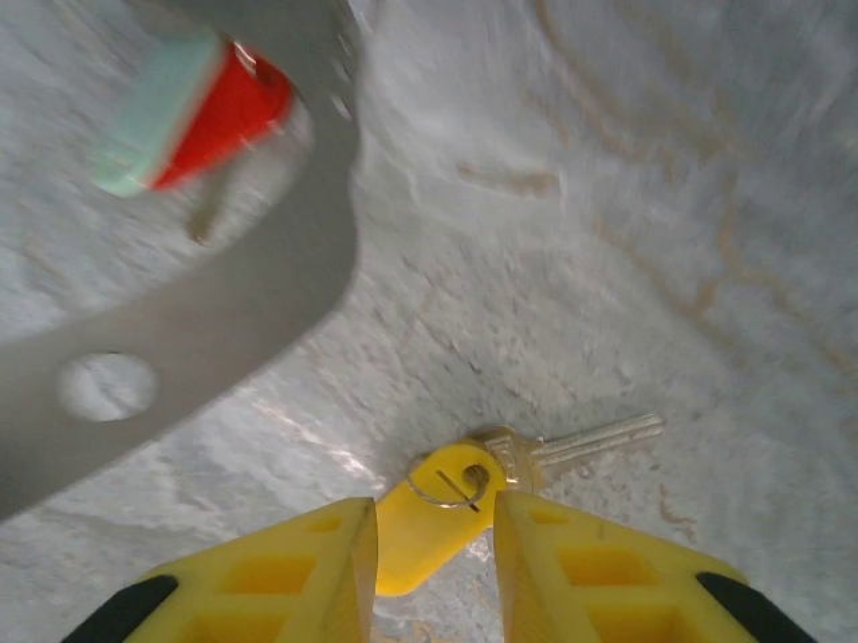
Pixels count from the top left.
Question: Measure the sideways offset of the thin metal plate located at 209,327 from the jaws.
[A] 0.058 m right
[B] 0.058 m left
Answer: B

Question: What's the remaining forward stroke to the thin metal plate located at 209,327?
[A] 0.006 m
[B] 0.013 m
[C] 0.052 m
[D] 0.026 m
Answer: C

